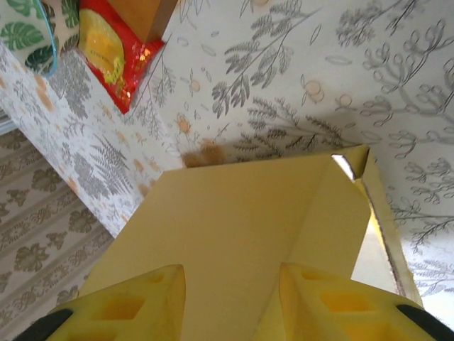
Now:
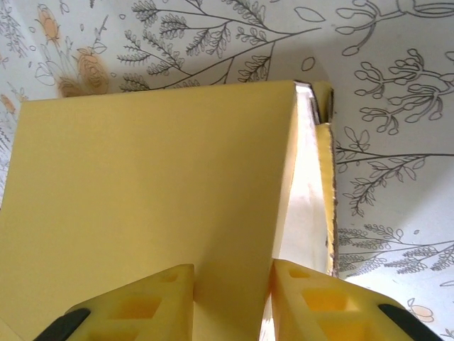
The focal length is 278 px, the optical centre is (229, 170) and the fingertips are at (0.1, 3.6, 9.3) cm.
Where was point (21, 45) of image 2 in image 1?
[159, 132]
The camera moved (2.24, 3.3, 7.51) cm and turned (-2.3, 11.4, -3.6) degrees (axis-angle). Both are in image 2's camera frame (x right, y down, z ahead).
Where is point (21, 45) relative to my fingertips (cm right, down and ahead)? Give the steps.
Match in image 1: (159, 132)
Lens distortion: small
Corrected for the turn = (159, 132) rotated by (2.3, -11.4, 3.6) degrees = (99, 111)
Parallax in x = 99 - 21 = 78 px
Pixels from centre = 99 - 229 = -130 px
Depth = (focal length * move right - pixels from centre * move ahead) / parallax = (278 * 2.24 - (-130) * 7.51) / 78 = (622.72 - (-976.3)) / 78 = 1599.02 / 78 = 20.5 cm
Right of the camera ≈ -15.5 cm
Down from the camera ≈ -9.4 cm
Offset = (right, down, depth) - fingertips = (-15.5, -9.4, 20.5) - (0.1, 3.6, 9.3) = (-15.6, -13.0, 11.2) cm
Between the fingers? no
